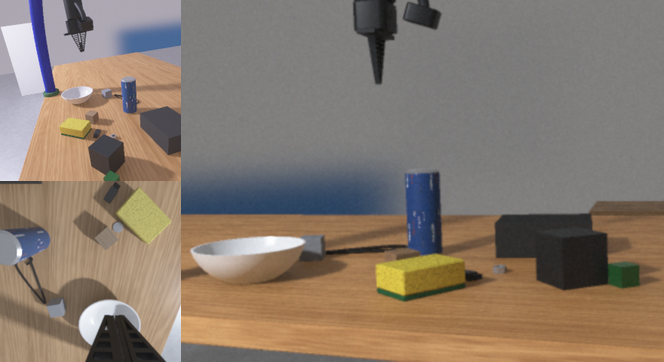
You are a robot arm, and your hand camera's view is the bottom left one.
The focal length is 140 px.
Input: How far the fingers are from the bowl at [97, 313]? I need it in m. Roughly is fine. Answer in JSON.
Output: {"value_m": 0.31}
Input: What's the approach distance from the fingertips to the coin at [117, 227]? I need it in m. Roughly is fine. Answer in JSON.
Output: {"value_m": 0.25}
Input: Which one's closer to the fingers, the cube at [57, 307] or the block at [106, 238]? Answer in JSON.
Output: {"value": "block"}
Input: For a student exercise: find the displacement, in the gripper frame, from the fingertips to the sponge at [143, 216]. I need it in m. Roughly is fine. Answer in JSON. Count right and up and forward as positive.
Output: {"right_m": 0.08, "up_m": 0.07, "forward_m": 0.21}
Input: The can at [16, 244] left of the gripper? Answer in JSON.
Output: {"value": true}
